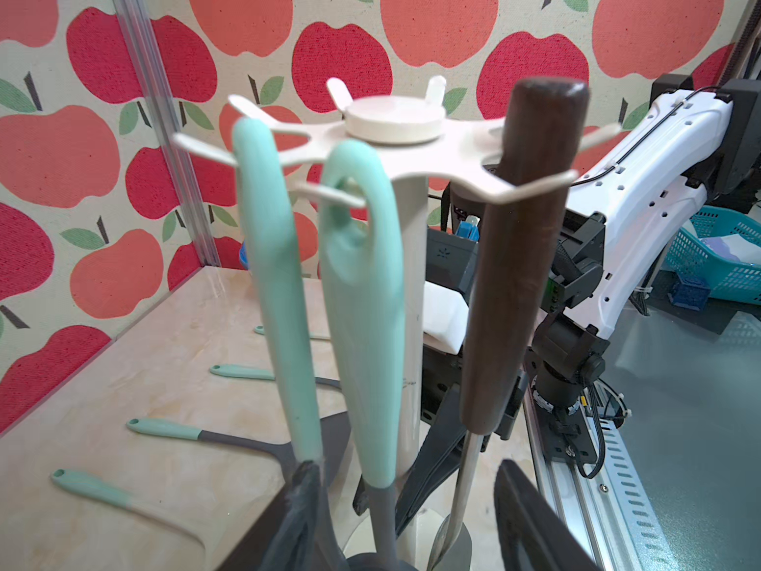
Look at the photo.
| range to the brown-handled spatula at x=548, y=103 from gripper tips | 9.5 cm |
